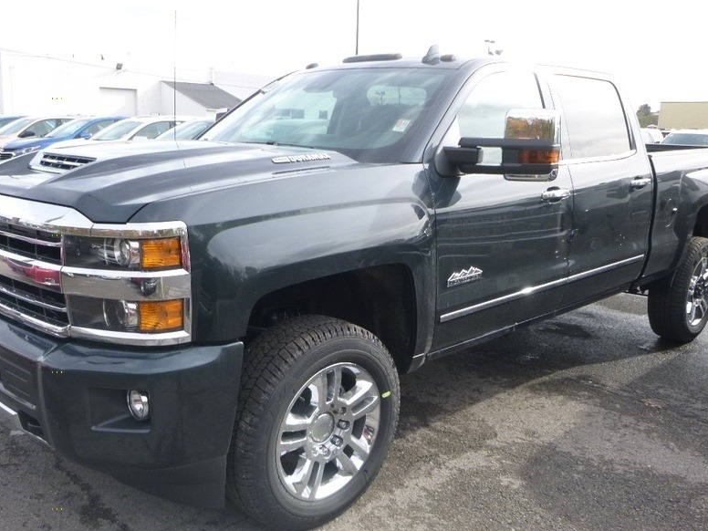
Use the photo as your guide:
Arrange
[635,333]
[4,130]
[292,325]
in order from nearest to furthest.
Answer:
[292,325]
[635,333]
[4,130]

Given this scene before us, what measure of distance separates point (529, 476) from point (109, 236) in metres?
2.21

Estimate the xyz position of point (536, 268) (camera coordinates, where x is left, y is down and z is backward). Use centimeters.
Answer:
(-94, 2, -391)

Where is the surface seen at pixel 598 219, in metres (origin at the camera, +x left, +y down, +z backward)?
(-1.39, -0.26, -4.33)

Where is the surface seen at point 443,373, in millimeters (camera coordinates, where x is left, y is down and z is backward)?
(-579, 697, -4901)

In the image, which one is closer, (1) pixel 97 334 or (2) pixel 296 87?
(1) pixel 97 334

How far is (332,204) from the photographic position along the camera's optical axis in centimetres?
289

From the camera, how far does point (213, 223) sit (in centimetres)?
253

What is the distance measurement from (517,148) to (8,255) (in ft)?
6.65

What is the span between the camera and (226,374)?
2.56 metres

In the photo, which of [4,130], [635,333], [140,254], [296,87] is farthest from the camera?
[4,130]

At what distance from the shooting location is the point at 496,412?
427 cm

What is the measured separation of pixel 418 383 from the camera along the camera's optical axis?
185 inches

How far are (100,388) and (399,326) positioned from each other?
1375 millimetres

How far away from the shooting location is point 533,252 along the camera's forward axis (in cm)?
386

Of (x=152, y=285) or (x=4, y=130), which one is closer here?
(x=152, y=285)

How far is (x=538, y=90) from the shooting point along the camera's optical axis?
13.6ft

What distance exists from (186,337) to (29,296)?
0.66 metres

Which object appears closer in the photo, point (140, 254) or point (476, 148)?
point (140, 254)

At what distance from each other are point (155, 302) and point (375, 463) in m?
1.28

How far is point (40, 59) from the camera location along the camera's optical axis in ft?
142

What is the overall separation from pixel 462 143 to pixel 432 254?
19.1 inches

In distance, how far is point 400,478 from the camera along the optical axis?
348 centimetres
